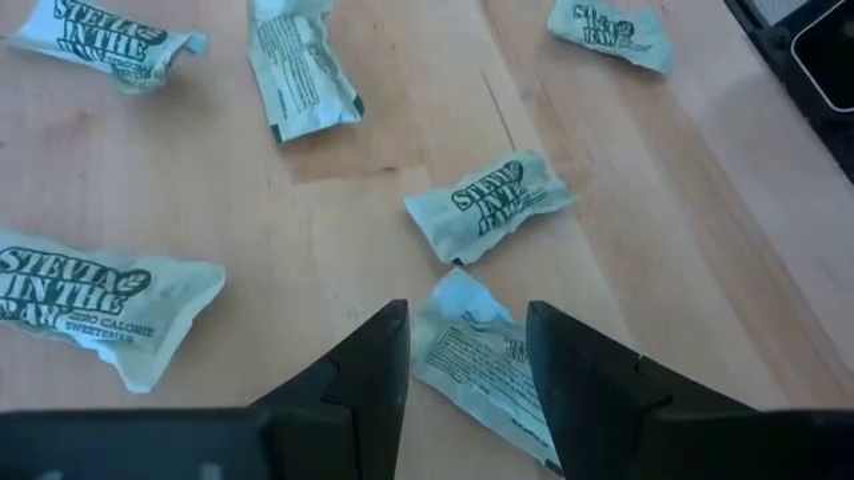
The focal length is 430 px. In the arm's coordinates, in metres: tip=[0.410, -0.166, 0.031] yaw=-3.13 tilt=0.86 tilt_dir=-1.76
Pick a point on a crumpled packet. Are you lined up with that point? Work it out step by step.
Crumpled packet: at (470, 350)
Spot straight below the gripper: (459, 330)
Offset right in the picture: about 0.003 m
Offset up in the picture: about -0.005 m
Picture right, in the arm's axes = (cos(yaw), sin(yaw)) = (cos(-3.13), sin(-3.13)) = (-1.000, -0.012)
Picture up, in the arm's axes = (-sin(yaw), cos(yaw)) = (0.012, -1.000)
Move = offset right * picture right + offset up * picture up = 0.003 * (-1.000, -0.012) + (-0.005) * (0.012, -1.000) = (-0.003, 0.005) m
New position = tip + move = (0.410, -0.166) + (-0.003, 0.005) = (0.407, -0.161) m
Distance to move = sqrt((-0.003)^2 + 0.005^2) = 0.006 m
Lined up (within 0.02 m)? 0.006 < 0.02, so yes
